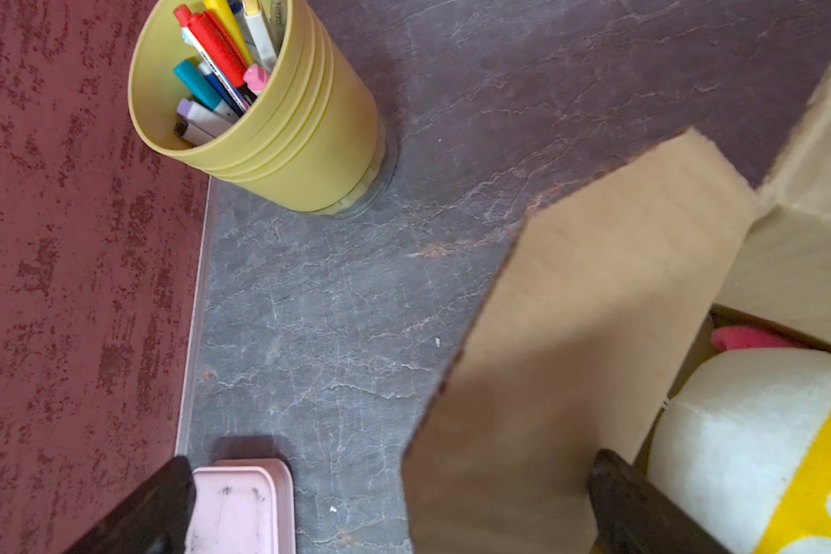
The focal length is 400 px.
A curtain drawn sideways across the camera's view hides the bright yellow cup sooner than the plush toy. Was it drawn from the right or left?
A) right B) left
B
To make the plush toy bump the bright yellow cup by a sideways shove, should the shove go leftward or rightward, as the camera sees it?
A) rightward B) leftward
B
Suppose scene points in front of the lens get negative z values. Which object's z is the maximum of the two, the bright yellow cup or the plush toy?
A) the bright yellow cup B) the plush toy
B
If the screen darkens row by row starting at the top, which of the bright yellow cup or the plush toy goes dark first?
A) the plush toy B) the bright yellow cup
B
Cropping in from just one edge, from which edge, bottom or top, would the plush toy survive longer than the bright yellow cup?
A) bottom B) top
B
